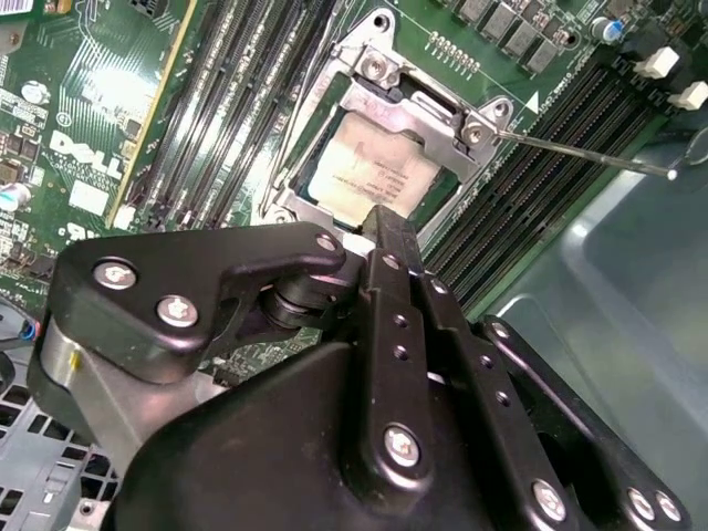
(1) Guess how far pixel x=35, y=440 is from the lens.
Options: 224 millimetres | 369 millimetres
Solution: 224 millimetres
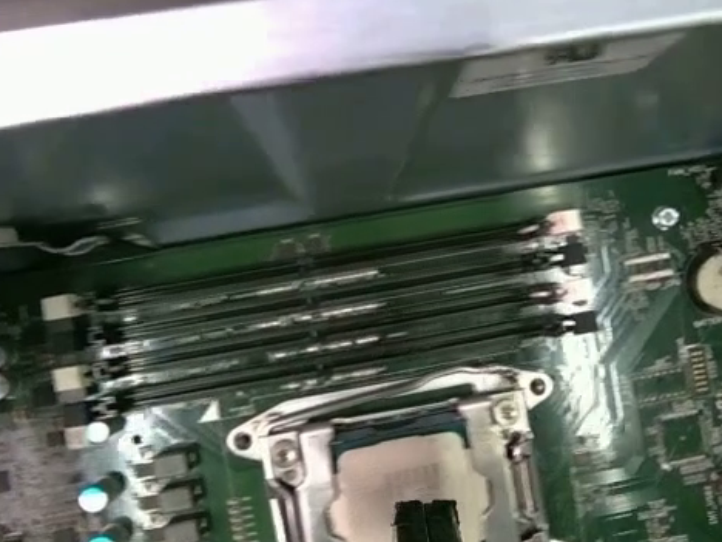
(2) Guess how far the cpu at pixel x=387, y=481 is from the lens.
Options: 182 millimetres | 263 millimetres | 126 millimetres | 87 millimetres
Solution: 182 millimetres
